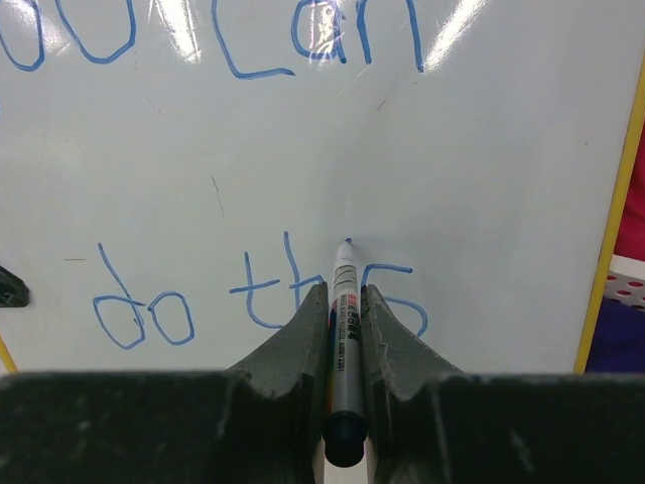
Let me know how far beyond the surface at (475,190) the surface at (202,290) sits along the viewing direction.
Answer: 4.4 cm
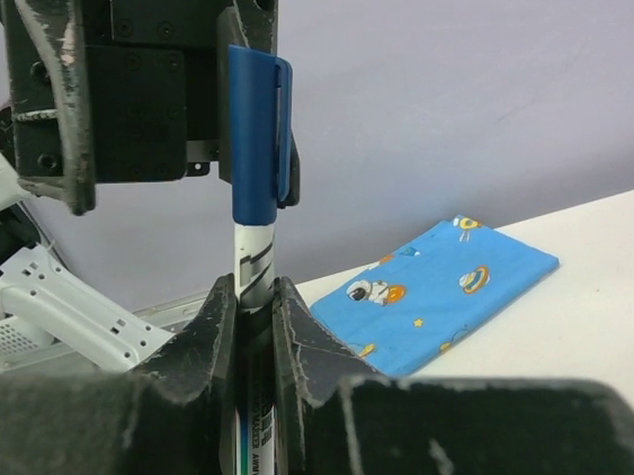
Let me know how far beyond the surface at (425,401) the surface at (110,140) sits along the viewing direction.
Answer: 13.5 cm
